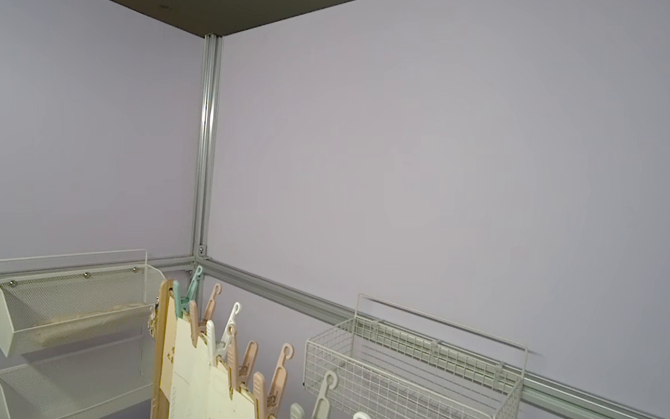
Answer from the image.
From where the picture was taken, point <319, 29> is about 808 millimetres away.
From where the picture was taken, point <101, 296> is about 756 millimetres away.
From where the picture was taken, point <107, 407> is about 688 millimetres away.
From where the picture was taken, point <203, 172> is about 980 millimetres away.
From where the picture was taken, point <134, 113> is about 812 millimetres away.
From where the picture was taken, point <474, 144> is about 657 millimetres away.
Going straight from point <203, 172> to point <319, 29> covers 428 millimetres.
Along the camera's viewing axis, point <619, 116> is 573 millimetres out.
